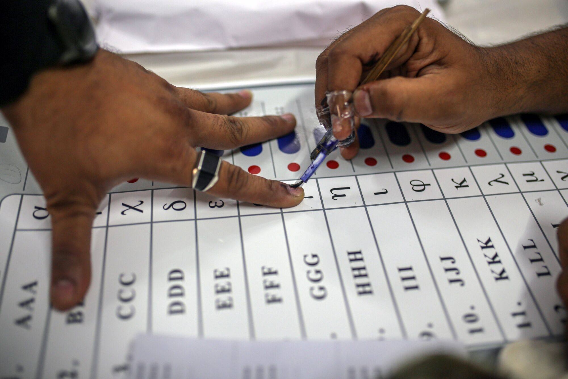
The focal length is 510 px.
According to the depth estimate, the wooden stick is 25.2 cm from the camera.
